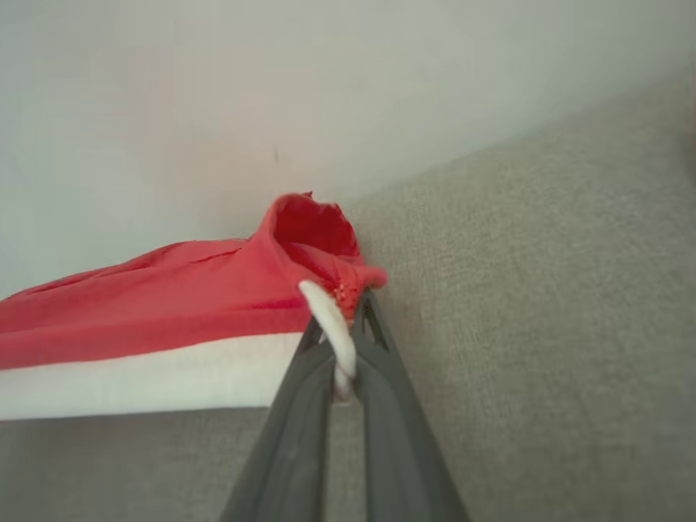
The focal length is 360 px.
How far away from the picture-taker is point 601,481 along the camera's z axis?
0.078m

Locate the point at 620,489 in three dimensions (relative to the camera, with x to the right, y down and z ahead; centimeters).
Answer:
(6.5, 5.4, 7.5)

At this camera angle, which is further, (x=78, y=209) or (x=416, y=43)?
(x=78, y=209)

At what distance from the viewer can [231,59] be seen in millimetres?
323

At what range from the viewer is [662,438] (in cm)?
7.7

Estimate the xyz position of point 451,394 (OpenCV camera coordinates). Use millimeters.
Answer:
(33, 43, 109)

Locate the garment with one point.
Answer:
(149, 318)

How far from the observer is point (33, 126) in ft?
1.200

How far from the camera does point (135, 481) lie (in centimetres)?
14.9

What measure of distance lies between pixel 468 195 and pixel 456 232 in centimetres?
2.6

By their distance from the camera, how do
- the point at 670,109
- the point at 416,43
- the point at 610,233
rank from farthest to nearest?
the point at 416,43
the point at 670,109
the point at 610,233

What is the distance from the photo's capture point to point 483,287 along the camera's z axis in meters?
0.132

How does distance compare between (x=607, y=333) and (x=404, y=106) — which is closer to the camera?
(x=607, y=333)

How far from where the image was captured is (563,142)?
16.8cm

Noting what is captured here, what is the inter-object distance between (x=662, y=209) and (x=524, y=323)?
65 mm

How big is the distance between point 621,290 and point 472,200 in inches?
3.11

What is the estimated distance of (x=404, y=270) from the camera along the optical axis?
0.159 meters

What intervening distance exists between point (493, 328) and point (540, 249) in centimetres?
3.8
